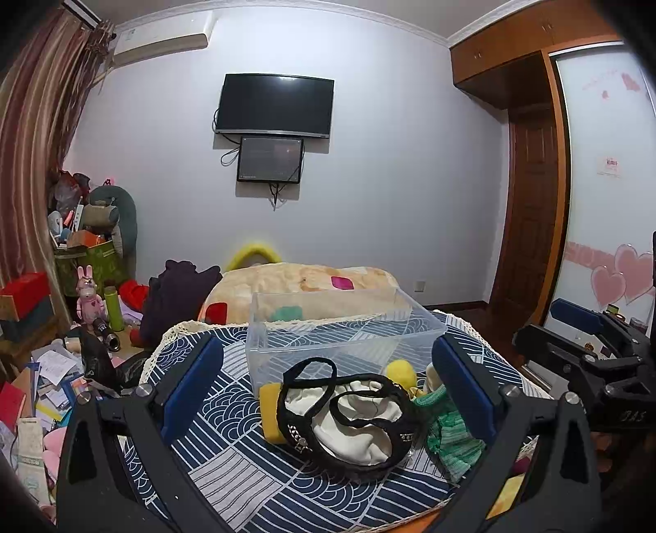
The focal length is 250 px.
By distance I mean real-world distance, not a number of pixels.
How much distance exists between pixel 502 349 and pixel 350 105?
2079 mm

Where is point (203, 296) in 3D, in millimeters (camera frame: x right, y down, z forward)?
(-409, 102, 749)

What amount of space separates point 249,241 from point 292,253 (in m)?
0.30

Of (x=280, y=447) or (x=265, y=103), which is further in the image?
(x=265, y=103)

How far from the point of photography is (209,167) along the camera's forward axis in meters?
1.39

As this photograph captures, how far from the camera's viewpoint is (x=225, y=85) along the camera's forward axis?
1.20 metres

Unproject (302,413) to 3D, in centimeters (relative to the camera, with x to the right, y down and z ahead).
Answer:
(-2.3, 13.1, 19.6)

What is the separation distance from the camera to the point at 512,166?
1.75 metres

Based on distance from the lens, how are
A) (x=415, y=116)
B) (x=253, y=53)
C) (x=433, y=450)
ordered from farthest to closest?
(x=415, y=116) > (x=253, y=53) > (x=433, y=450)

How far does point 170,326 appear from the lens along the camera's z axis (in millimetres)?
627

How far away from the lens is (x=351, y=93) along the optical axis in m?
1.45

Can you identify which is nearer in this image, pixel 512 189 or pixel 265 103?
pixel 265 103

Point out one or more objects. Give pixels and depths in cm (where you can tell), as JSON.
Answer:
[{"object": "wooden door", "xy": [529, 205], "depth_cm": 161.9}, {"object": "clear plastic bin", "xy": [340, 328]}, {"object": "beige blanket", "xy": [304, 287]}, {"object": "yellow sponge", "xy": [271, 410], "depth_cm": 21.0}, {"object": "cloth-covered table", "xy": [230, 472], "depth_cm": 16.2}, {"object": "yellow ball", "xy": [402, 371], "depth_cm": 26.4}]

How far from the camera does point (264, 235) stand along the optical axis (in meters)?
1.60

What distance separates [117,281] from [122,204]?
0.50 meters

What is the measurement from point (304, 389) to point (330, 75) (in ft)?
6.01

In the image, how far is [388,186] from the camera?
66.53 inches

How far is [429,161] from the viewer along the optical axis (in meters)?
1.70
